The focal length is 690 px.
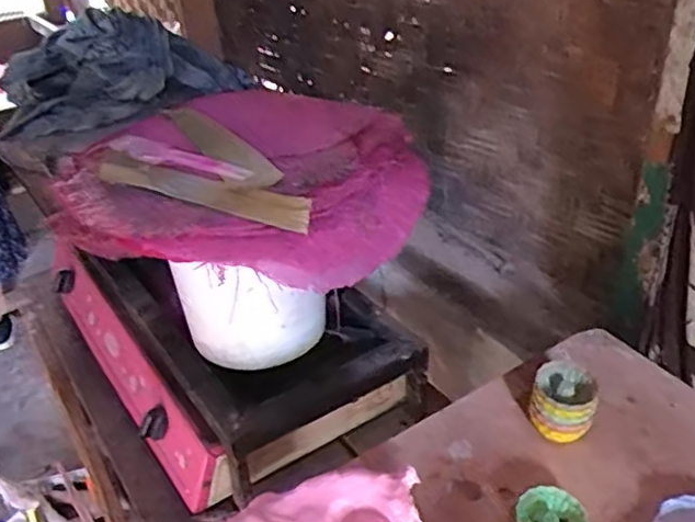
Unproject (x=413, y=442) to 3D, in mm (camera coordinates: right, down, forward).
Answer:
(71, 193, 735)

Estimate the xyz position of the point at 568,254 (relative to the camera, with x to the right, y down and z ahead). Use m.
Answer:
(0.347, -0.009, 1.085)

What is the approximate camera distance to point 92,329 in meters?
1.196

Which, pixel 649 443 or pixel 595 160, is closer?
pixel 649 443

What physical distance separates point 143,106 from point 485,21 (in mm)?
572

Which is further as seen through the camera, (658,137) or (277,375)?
(277,375)

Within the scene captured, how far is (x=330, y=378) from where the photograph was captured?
0.909 m

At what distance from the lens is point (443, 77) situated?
120.1 cm

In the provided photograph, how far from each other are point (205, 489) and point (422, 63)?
76.7 cm

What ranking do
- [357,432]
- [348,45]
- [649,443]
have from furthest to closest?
1. [348,45]
2. [357,432]
3. [649,443]

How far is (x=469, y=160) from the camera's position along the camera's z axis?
1.202 metres

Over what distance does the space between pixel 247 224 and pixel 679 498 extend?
0.485 metres

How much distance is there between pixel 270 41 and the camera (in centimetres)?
171.9

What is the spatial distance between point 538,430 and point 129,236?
460mm

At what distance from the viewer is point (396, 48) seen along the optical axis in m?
1.287

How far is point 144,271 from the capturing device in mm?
1142

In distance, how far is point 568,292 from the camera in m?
1.090

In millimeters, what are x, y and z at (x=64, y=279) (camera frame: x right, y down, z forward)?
(-542, 35, 1321)

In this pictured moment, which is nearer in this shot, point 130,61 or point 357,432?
point 357,432

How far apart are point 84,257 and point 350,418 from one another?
1.817ft

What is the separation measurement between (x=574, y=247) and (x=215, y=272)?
0.576m

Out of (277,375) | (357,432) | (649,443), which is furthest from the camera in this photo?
(357,432)

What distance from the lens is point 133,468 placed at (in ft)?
3.320
